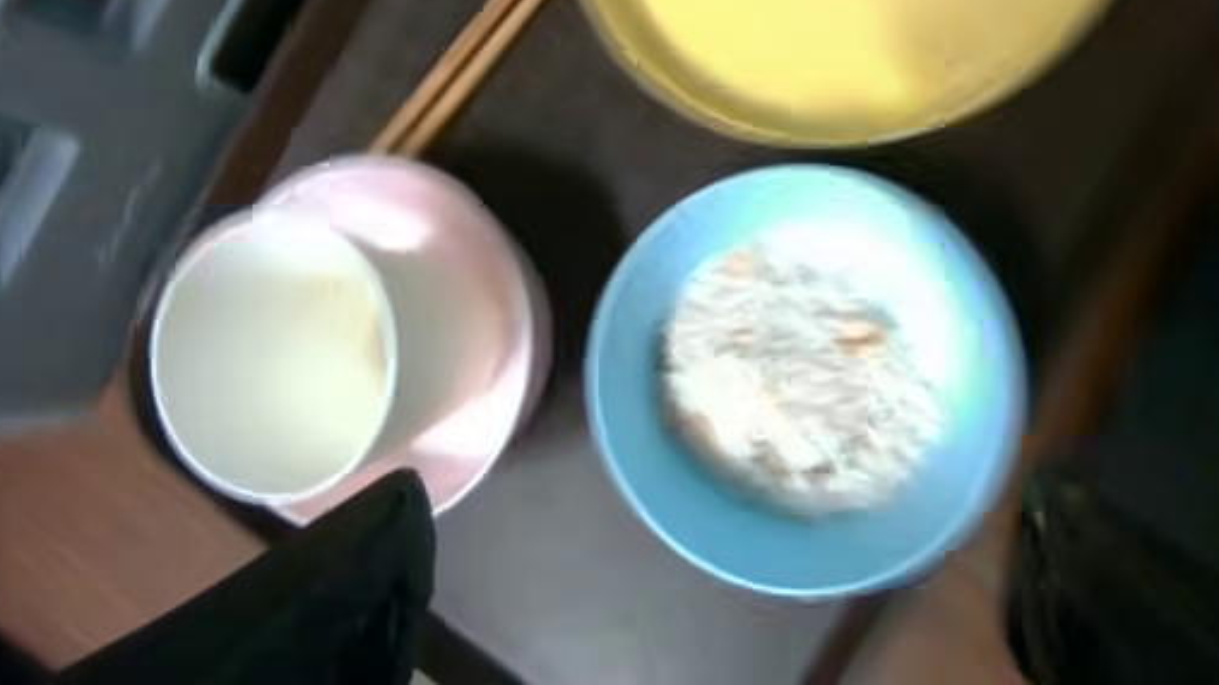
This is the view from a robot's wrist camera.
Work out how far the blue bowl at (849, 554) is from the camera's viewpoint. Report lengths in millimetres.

Looks like 240 mm.

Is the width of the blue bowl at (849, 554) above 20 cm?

No.

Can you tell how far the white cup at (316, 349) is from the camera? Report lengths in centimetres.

The depth is 24.5 cm.

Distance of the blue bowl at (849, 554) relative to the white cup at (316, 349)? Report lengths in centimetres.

Close to 17.9 cm.

